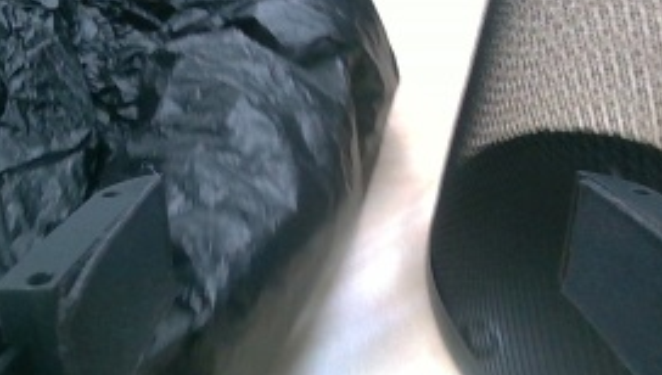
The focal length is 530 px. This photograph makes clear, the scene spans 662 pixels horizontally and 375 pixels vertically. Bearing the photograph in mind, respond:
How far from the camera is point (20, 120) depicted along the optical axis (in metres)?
0.189

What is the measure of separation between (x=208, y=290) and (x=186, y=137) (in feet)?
0.179

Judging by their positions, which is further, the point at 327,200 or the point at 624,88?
the point at 327,200

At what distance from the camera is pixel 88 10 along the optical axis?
231 millimetres

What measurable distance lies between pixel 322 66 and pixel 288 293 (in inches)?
3.33

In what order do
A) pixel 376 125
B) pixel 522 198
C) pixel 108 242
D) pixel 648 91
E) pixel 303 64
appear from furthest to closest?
1. pixel 376 125
2. pixel 303 64
3. pixel 522 198
4. pixel 648 91
5. pixel 108 242

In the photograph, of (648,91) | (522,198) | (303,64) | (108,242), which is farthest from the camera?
(303,64)

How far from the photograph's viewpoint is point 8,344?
64mm

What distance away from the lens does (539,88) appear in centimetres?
14.9

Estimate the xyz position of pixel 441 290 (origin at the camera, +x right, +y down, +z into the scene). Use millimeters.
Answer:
(44, 41, 211)

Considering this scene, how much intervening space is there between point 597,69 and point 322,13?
0.354 feet

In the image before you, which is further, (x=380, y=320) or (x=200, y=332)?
(x=380, y=320)

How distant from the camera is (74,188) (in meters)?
0.189

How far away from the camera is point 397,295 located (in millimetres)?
229

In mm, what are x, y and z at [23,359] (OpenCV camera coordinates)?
(-37, 21, 63)

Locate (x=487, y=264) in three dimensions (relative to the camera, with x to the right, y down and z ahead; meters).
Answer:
(0.053, 0.026, 0.181)

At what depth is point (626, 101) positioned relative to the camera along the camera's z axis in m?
0.128

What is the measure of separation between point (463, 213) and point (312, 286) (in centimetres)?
5.9

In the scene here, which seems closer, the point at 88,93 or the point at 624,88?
the point at 624,88

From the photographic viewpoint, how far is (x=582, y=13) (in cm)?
13.5

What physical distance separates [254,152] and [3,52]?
0.368 ft

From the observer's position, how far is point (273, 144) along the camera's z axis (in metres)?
0.170

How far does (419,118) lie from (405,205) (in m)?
0.073
